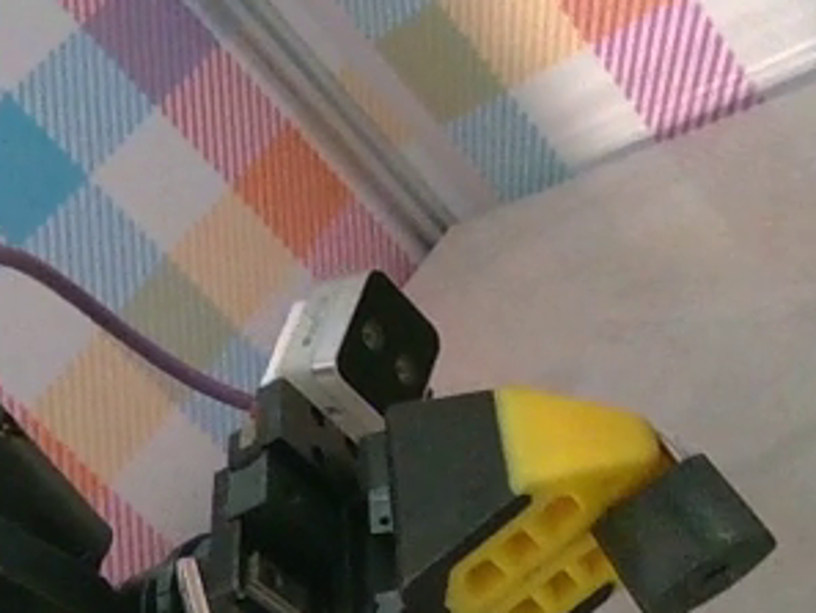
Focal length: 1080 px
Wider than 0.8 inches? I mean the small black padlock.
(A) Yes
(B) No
A
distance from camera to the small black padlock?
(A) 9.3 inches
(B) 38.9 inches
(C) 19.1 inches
A
